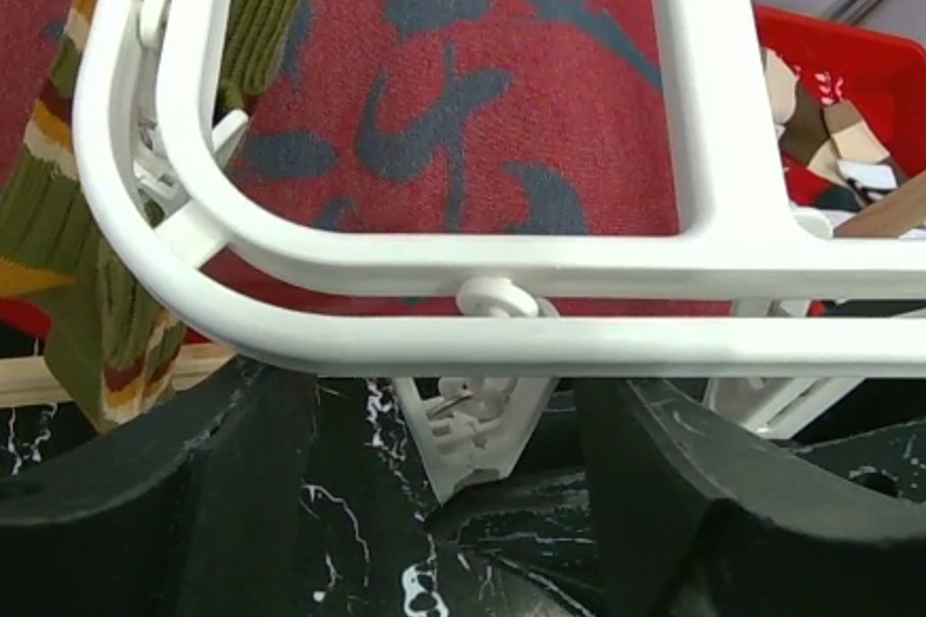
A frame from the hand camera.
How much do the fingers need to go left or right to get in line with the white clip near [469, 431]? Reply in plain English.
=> I'd say 4 millimeters to the right.
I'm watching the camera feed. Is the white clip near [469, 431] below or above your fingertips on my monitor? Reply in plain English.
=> In the picture, the white clip near [469, 431] is below the fingertips.
